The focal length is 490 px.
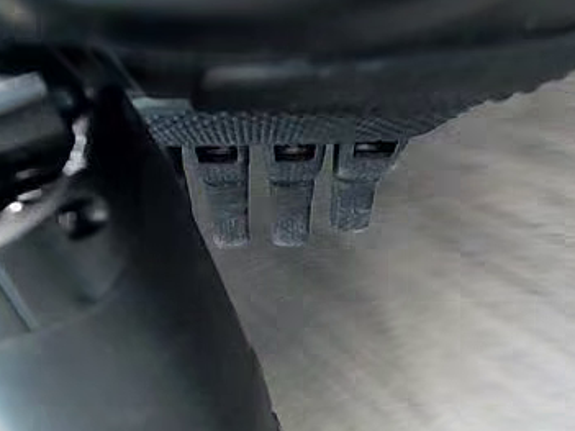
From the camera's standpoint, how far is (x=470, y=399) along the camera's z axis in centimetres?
54.1

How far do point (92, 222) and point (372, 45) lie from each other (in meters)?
0.035

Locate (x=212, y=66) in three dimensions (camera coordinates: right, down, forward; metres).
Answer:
(-0.008, -0.016, 0.055)

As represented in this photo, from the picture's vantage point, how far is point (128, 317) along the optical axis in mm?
59

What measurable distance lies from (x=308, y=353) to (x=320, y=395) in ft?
0.187

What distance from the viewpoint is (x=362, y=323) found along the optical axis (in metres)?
0.622

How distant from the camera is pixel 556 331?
53.2cm

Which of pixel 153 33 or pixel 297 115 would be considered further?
pixel 297 115

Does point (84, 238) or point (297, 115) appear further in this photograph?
point (297, 115)

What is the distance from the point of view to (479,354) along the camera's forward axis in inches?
21.79

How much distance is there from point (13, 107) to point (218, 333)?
1.59 inches

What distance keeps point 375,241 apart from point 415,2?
60.9 centimetres

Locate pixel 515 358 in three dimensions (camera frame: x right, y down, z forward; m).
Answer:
(0.247, 0.156, 0.537)

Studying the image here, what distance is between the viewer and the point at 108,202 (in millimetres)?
56

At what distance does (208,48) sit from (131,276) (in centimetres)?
2.7

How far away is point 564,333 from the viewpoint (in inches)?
20.80

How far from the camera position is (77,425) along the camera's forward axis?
6.1 cm

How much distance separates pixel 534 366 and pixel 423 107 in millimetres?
549

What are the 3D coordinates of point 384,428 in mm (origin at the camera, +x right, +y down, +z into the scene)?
(116, 256, 572)

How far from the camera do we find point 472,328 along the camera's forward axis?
56.6 centimetres

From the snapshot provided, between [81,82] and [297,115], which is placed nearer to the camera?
[81,82]
